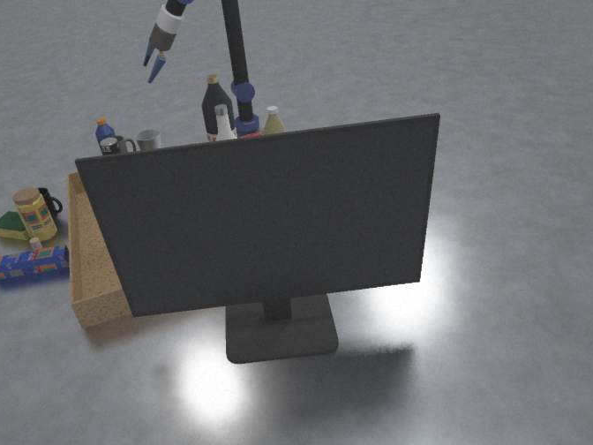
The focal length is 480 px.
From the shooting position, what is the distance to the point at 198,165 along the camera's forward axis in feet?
2.436

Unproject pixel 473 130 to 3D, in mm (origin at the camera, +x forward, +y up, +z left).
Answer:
(1616, 300, -573)

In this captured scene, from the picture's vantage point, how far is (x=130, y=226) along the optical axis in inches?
31.18

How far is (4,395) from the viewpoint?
87.8 cm

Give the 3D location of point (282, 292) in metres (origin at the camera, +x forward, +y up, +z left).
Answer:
(0.925, -0.135, 0.027)

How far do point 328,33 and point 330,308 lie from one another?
2.040 meters

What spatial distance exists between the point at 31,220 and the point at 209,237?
2.210ft

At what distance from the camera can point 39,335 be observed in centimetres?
99.4

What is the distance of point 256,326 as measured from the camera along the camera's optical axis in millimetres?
973

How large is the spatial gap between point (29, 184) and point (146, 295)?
917 mm

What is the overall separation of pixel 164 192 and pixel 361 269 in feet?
1.284

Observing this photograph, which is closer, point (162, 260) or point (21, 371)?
point (162, 260)

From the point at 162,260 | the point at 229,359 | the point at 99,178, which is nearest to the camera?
the point at 99,178

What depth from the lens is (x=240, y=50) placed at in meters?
1.577

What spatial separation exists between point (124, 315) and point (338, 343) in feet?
1.532

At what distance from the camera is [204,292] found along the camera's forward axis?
0.900 m

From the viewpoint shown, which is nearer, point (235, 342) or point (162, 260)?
point (162, 260)

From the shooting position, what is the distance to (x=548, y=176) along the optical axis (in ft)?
4.490

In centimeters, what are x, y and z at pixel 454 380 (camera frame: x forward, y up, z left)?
(86.5, -27.6, -27.4)

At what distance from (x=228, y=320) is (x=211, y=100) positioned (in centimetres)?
64.4

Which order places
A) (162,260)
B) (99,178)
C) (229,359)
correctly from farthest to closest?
(229,359) → (162,260) → (99,178)

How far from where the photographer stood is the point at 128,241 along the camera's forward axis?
809 mm
